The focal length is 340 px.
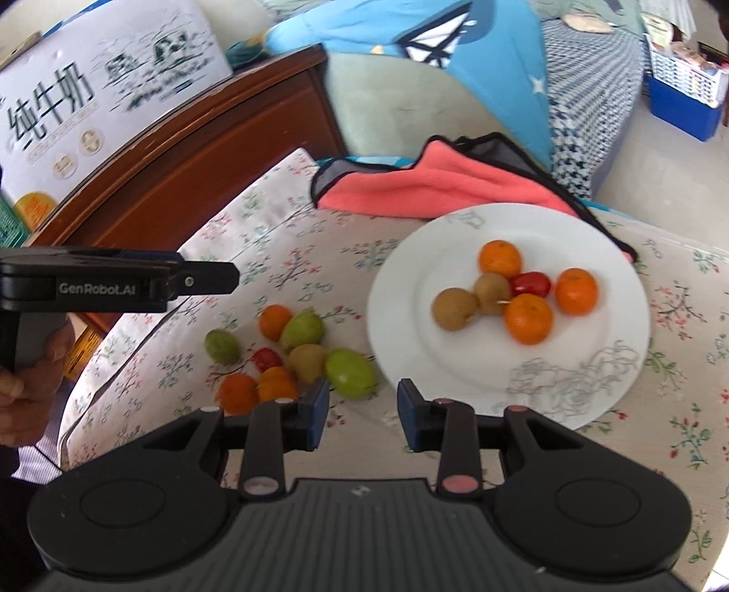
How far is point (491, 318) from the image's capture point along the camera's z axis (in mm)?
219

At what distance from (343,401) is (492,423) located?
14.1 centimetres

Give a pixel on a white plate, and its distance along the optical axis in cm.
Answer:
(606, 391), 15.2 cm

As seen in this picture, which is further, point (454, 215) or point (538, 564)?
point (454, 215)

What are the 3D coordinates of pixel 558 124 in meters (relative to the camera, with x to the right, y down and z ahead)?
(0.233, -0.213, 0.304)

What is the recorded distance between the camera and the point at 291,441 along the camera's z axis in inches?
3.70

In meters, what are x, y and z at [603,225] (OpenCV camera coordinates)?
(0.210, -0.070, 0.231)

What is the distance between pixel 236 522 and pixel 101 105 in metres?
0.44

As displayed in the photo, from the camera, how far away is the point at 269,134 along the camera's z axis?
1.312ft

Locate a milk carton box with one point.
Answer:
(91, 91)

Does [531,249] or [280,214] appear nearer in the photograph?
[531,249]

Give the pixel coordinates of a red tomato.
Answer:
[529, 283]

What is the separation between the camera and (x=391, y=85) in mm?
353

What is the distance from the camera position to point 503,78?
0.827ft

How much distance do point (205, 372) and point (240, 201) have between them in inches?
8.75

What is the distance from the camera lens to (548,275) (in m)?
0.23

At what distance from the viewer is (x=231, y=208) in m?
0.38

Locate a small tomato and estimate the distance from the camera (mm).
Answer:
(267, 359), 243 mm

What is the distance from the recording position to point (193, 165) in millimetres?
347

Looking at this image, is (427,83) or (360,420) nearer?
(360,420)

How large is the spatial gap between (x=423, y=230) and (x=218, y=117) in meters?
0.28
